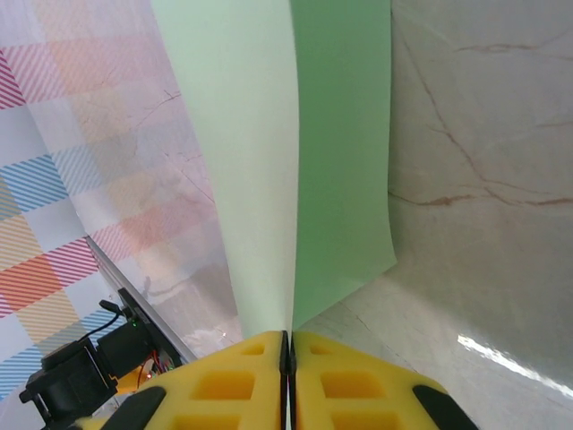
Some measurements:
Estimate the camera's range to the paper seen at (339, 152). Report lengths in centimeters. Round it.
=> Looks like 8 cm.
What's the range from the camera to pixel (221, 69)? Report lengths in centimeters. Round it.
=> Pixel (221, 69) sits about 12 cm away.
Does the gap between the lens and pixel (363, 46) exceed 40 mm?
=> Yep
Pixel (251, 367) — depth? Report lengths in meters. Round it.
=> Depth: 0.07 m.
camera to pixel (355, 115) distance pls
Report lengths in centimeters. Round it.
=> I'd say 8 cm.
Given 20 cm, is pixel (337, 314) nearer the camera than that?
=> Yep
